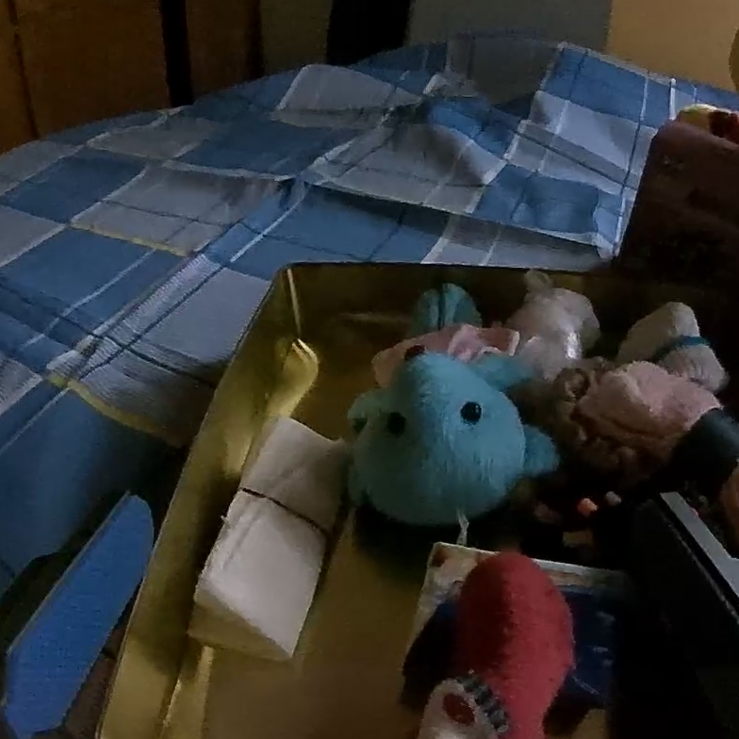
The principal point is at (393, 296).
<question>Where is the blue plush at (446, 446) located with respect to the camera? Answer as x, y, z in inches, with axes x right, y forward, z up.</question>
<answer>(0.8, 8.5, -1.8)</answer>
